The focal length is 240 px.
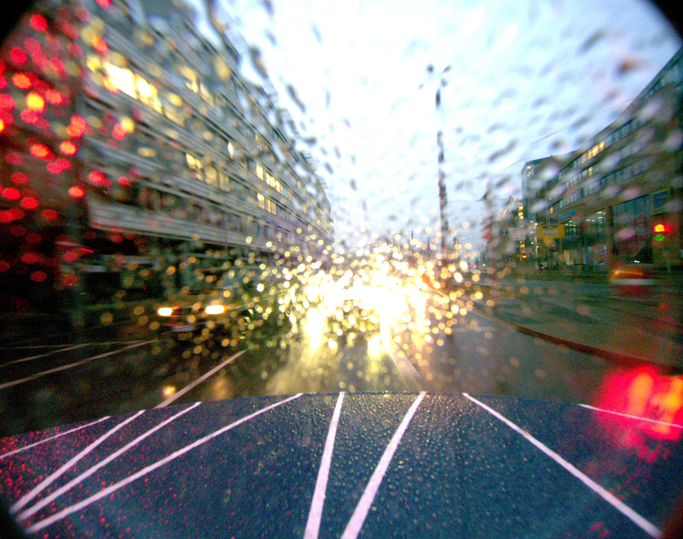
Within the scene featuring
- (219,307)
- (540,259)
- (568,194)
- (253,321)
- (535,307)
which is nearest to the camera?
(219,307)

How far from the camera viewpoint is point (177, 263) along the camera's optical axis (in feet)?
56.8

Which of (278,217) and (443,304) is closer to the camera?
(443,304)

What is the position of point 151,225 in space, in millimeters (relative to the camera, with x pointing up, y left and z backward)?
(2830, 11560, -14452)

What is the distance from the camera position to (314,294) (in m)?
12.9

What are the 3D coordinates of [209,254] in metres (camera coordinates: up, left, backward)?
(1.53, 11.31, -20.41)

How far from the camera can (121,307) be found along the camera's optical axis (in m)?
14.7

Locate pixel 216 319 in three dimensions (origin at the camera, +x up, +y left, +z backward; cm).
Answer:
(-103, 278, -528)

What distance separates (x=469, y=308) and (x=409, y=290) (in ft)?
23.1

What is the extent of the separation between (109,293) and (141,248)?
333 centimetres

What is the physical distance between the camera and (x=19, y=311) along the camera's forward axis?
1327cm

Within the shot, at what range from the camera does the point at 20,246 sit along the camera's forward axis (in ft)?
43.3

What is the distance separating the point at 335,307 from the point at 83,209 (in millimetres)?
11365

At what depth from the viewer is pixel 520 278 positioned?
28836 mm

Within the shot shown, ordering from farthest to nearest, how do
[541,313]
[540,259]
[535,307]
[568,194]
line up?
1. [540,259]
2. [568,194]
3. [535,307]
4. [541,313]

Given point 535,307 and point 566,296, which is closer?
point 535,307

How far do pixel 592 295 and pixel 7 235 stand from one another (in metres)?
30.9

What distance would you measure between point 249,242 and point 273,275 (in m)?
17.3

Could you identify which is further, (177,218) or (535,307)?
(177,218)

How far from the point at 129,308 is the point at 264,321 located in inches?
514

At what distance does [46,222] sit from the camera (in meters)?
11.4

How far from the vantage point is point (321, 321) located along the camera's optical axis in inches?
326

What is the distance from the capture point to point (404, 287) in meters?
16.3
